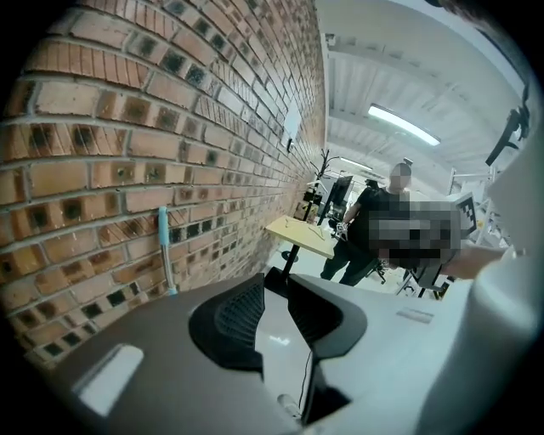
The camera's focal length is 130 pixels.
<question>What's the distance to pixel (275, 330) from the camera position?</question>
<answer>About 90.9 cm.</answer>
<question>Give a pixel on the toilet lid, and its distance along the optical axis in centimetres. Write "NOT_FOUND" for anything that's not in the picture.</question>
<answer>NOT_FOUND</answer>
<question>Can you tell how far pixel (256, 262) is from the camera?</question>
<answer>The camera is 125.0 cm from pixel (256, 262).</answer>
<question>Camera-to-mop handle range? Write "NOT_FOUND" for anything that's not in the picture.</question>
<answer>Roughly 27.5 cm from the viewpoint.</answer>
